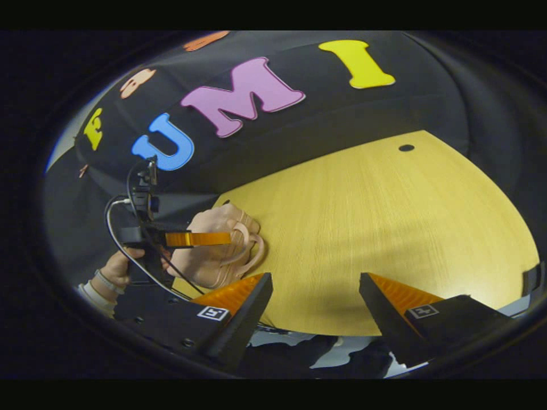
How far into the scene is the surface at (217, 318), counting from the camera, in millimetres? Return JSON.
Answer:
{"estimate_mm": 66}
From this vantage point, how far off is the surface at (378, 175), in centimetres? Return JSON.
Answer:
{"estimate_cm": 43.3}
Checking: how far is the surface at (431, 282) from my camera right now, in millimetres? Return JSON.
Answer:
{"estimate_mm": 165}
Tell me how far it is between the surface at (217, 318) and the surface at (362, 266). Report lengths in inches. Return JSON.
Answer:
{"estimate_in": 11.9}
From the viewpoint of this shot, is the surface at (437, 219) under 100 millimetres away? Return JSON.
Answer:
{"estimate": false}
